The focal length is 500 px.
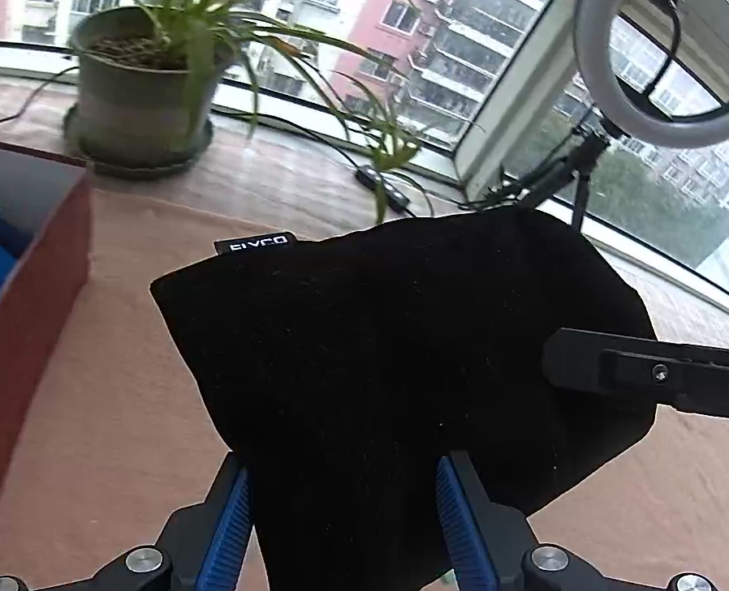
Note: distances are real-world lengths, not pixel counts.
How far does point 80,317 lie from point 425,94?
463mm

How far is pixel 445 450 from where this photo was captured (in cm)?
12.5

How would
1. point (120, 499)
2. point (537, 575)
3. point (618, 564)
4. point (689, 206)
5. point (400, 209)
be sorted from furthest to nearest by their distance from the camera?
point (689, 206) → point (400, 209) → point (618, 564) → point (120, 499) → point (537, 575)

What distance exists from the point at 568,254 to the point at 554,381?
4.7 cm

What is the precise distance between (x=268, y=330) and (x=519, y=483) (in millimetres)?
81

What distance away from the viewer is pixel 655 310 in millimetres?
693

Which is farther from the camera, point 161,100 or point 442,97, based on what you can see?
point 442,97

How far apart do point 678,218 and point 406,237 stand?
2.668ft

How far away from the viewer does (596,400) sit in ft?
0.472

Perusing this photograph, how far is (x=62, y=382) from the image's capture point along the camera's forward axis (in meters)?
0.271

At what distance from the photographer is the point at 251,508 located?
0.105 metres

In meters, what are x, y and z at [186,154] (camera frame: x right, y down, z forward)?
(-0.164, -0.133, 0.431)

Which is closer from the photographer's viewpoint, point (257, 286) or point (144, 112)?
point (257, 286)

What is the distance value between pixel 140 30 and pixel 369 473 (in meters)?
0.474

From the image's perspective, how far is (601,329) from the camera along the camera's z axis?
0.155 metres

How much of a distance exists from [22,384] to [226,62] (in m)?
0.296

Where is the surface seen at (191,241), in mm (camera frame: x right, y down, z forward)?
(-141, -46, 391)

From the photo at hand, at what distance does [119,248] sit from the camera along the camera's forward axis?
35.5 cm

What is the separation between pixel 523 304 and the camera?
14.8 cm

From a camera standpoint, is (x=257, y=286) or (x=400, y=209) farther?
(x=400, y=209)

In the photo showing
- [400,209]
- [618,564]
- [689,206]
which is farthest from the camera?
[689,206]

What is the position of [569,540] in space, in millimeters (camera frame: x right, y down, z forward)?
(171, 197, 350)

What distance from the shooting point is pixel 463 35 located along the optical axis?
0.515m
